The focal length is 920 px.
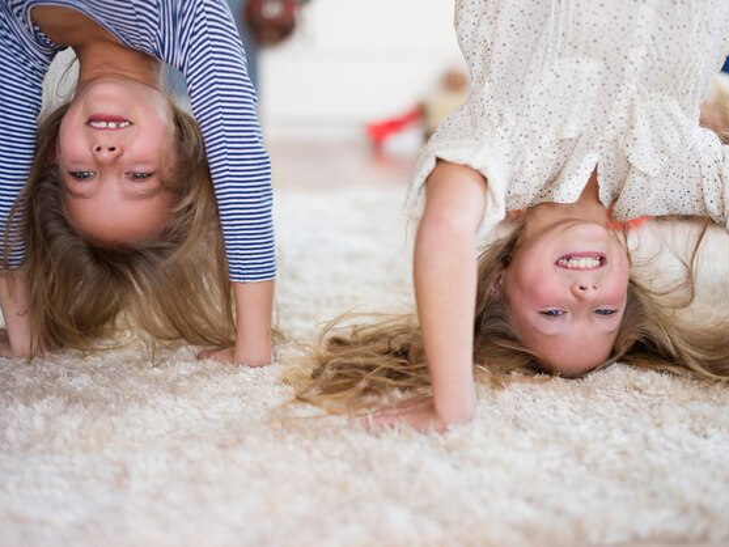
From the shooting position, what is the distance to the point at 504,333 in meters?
1.21

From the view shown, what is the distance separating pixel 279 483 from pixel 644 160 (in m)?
0.62

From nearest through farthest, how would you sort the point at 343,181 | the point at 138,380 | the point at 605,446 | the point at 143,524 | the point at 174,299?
the point at 143,524, the point at 605,446, the point at 138,380, the point at 174,299, the point at 343,181

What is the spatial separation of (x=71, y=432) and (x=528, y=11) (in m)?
0.73

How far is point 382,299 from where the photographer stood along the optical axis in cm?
160

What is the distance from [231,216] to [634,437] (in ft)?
1.84

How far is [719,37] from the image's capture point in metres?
1.20

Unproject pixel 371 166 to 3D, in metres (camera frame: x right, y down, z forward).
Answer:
(0.03, -0.44, 3.80)

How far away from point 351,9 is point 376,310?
3.74m

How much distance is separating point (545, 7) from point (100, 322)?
775mm

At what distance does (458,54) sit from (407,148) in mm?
688

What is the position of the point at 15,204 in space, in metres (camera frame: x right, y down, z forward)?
(-0.49, -0.10, 1.29)

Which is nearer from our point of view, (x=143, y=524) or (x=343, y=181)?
(x=143, y=524)

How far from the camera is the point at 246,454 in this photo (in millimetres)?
869

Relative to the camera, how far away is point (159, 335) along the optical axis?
4.39 ft

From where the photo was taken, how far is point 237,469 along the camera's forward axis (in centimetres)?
84

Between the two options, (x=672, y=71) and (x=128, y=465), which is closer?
(x=128, y=465)

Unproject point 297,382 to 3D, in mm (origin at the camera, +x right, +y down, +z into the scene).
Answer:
(-81, 133, 1119)

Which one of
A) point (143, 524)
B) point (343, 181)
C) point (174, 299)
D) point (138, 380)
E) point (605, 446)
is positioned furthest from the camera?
point (343, 181)

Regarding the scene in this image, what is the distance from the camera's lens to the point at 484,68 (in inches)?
44.9

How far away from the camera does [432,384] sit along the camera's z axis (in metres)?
0.95

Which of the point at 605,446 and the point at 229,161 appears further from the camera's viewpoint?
the point at 229,161

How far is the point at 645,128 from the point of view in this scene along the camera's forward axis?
1133 mm
